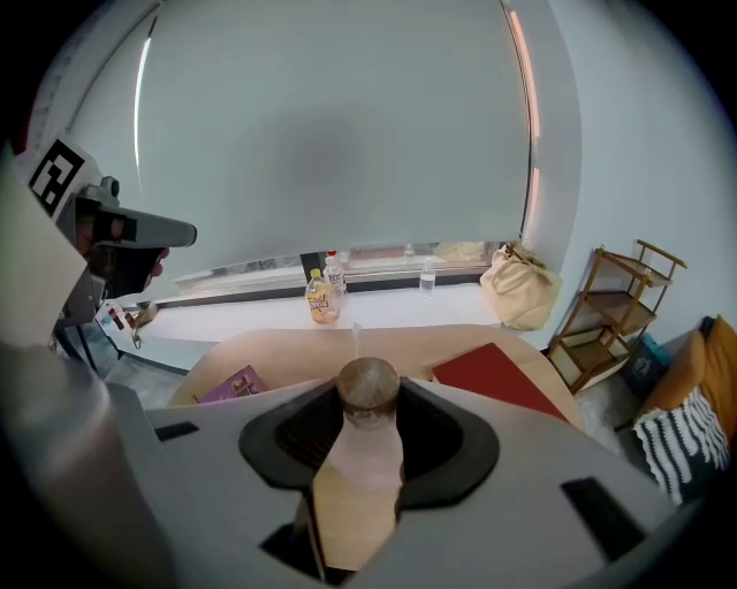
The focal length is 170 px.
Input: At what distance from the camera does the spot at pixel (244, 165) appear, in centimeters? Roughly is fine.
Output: 43
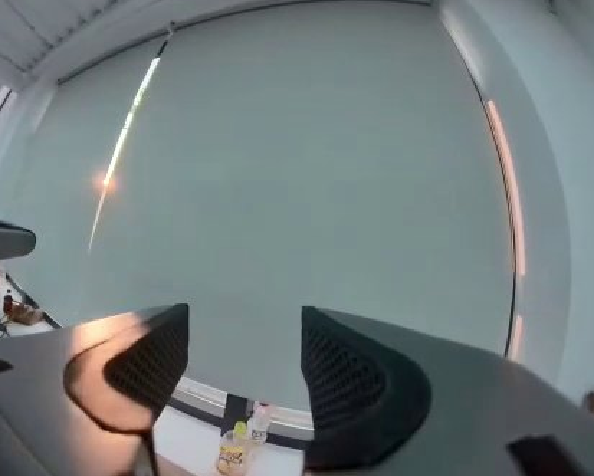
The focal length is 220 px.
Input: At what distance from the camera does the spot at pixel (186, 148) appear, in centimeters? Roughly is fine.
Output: 77
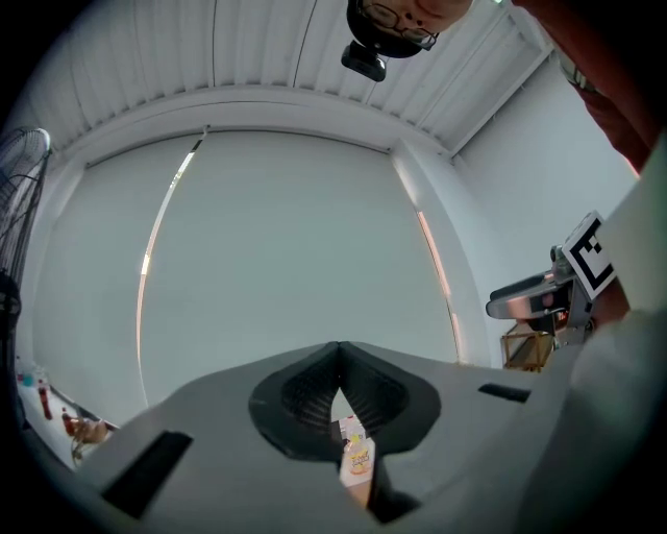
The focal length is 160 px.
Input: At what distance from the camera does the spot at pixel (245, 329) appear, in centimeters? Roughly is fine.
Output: 56
